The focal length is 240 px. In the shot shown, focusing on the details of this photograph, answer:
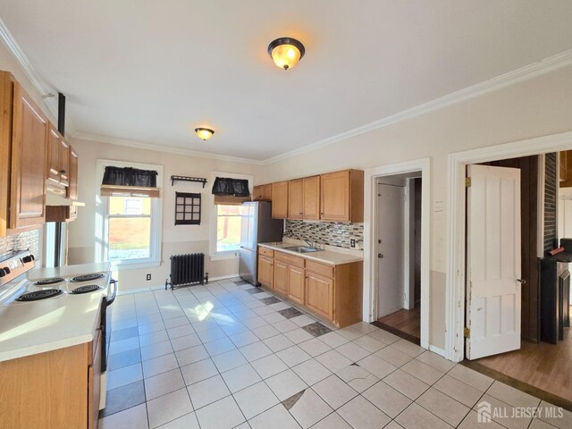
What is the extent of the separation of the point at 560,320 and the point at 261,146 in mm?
4715

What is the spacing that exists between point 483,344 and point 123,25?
4.16m

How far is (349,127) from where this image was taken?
338cm

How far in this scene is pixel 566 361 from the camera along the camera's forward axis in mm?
2428

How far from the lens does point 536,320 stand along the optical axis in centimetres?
279

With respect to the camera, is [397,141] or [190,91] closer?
[190,91]

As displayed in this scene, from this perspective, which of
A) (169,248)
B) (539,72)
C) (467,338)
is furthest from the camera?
(169,248)

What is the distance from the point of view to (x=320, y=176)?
12.0 feet

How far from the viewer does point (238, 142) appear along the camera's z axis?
4.23 metres

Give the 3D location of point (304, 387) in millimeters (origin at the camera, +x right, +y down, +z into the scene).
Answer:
(157, 1485, 2066)

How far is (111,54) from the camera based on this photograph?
1.90 m

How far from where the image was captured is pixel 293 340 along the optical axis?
2.82 meters

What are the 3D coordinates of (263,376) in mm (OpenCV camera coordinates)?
(-208, 1478, 2191)

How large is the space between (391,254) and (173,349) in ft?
10.1

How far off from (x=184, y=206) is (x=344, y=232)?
3143 mm

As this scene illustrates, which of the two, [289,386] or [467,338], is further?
[467,338]

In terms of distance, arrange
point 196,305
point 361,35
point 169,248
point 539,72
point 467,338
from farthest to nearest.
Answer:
point 169,248, point 196,305, point 467,338, point 539,72, point 361,35

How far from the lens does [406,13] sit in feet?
4.82

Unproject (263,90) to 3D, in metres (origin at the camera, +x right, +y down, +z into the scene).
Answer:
(-0.23, -1.25, 2.43)

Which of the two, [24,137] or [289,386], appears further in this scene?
[289,386]

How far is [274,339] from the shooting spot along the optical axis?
284cm

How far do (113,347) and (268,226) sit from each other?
9.72 ft

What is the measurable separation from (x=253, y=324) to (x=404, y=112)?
10.6ft
